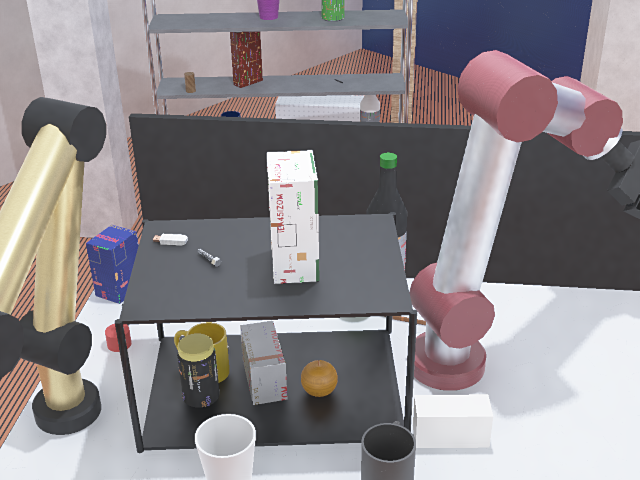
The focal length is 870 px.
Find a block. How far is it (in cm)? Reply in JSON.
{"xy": [452, 421], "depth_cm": 133.1}
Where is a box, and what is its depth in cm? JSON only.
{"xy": [263, 362], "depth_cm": 141.1}
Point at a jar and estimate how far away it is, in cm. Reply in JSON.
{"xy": [198, 370], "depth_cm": 138.8}
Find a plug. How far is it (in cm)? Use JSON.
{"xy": [171, 239], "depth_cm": 139.8}
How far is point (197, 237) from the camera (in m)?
1.42
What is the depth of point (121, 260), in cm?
166.9
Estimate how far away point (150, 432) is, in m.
1.39
